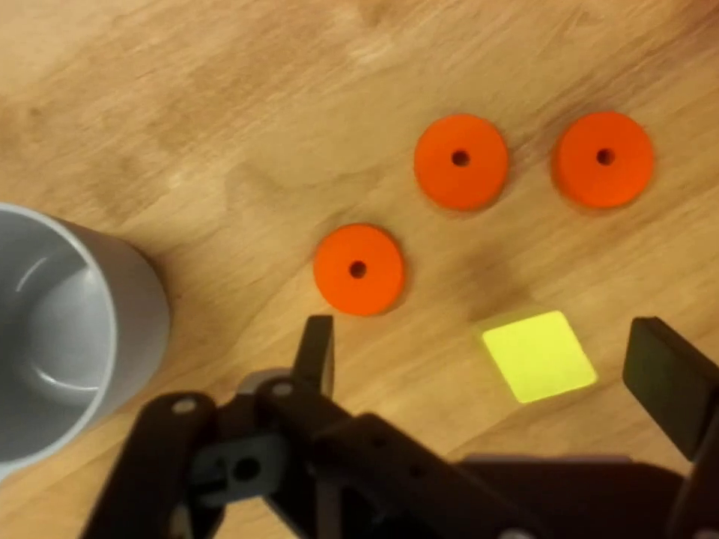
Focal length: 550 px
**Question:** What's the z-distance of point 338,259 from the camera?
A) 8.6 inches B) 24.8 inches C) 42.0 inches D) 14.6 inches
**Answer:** A)

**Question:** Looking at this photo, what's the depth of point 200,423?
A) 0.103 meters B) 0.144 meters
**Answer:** A)

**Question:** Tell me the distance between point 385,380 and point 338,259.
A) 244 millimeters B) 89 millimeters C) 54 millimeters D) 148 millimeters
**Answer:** C)

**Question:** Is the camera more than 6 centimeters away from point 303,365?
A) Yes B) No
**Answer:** A)

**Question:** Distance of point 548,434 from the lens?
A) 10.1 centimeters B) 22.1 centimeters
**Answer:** B)

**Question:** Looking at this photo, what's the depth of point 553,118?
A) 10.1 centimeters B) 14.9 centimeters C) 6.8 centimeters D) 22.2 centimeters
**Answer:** D)

